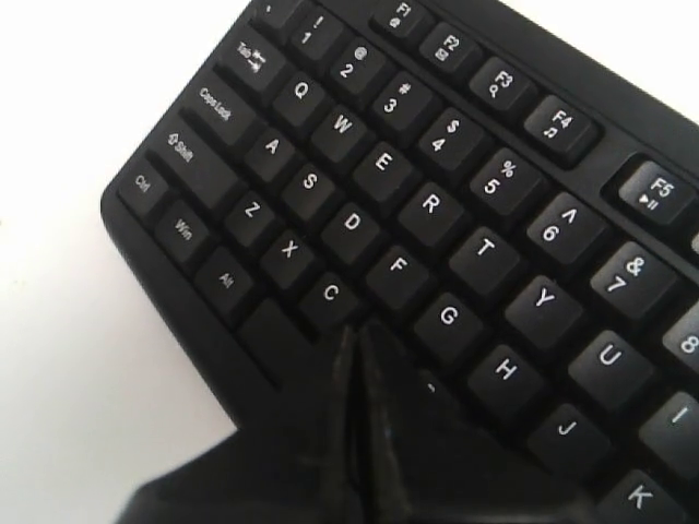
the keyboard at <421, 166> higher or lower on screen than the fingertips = higher
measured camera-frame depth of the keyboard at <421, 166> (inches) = 6.1
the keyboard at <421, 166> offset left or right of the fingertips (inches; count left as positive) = -0.8
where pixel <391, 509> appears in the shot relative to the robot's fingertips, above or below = below
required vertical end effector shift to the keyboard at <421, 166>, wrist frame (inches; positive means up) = 1.6
